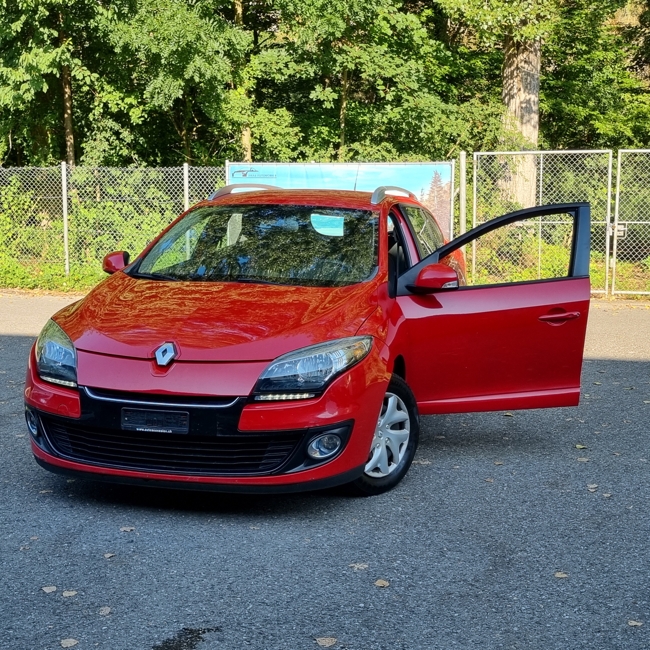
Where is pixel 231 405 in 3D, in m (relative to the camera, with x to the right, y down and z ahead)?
(-0.45, 0.39, 4.47)

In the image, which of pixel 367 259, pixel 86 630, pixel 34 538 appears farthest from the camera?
pixel 367 259

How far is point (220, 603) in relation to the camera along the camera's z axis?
3.77 meters

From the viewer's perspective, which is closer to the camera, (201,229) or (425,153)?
(201,229)

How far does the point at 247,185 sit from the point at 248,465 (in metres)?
3.11

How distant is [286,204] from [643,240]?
12.4 meters

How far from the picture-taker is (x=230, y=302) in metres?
5.12

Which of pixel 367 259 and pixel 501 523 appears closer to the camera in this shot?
pixel 501 523

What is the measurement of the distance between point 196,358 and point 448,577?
1.59 metres

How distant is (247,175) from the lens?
15148mm

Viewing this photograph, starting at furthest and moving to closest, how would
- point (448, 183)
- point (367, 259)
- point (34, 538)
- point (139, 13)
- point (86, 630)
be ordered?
point (139, 13)
point (448, 183)
point (367, 259)
point (34, 538)
point (86, 630)

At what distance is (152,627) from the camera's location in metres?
3.53

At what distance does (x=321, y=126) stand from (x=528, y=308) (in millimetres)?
16691

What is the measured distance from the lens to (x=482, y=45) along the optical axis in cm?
2417

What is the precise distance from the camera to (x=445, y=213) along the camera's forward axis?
14.7 m

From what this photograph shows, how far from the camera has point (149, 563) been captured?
13.7 ft

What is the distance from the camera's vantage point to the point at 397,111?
20.2 metres

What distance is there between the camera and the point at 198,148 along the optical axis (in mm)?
22547

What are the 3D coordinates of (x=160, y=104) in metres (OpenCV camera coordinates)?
(-3.28, -4.42, 18.47)

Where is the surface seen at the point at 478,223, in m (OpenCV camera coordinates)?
(2.60, -1.73, 15.63)

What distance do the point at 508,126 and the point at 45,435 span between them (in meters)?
15.6

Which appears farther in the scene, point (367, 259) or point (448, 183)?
point (448, 183)

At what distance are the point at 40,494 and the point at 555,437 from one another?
3.63m
